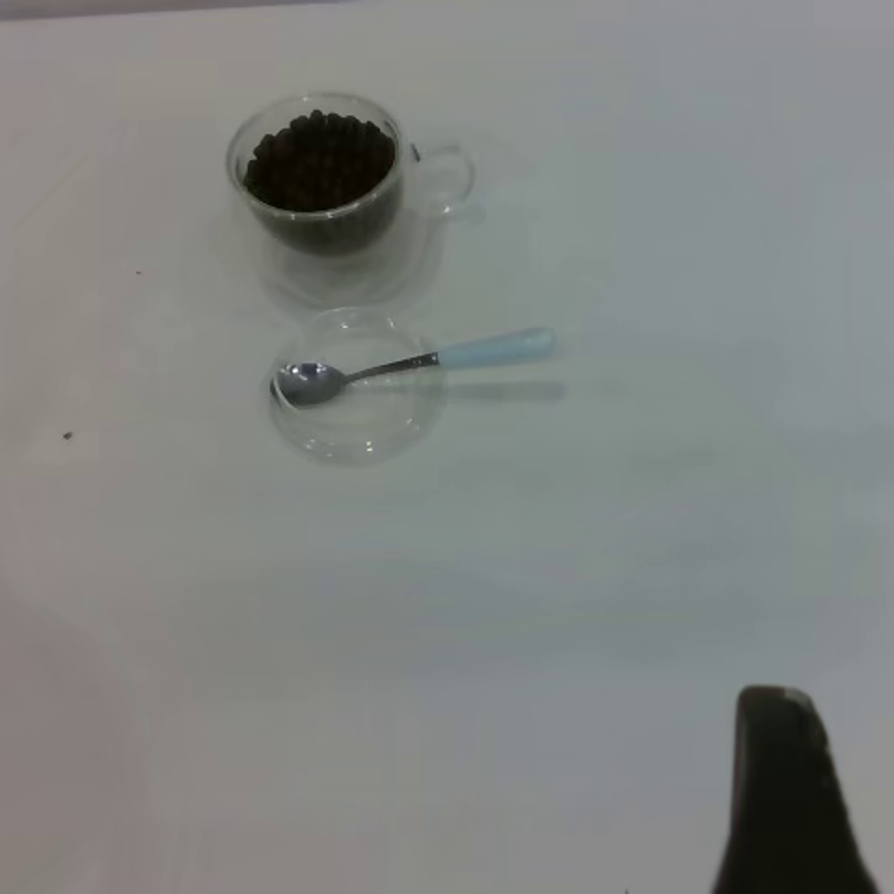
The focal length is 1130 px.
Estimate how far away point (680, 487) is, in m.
0.537
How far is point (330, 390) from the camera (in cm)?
56.9
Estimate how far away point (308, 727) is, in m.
0.480
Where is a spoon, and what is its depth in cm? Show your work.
Position in the image: (308, 382)
Edge pixels: (270, 388), (552, 348)
Size in the image = √((552 - 270)² + (388 - 348)²) = 285 px
True size ≈ 14.3 cm
Distance = focal length × true size / size in the image = 1130 × 14.3 / 285 = 56.7 cm
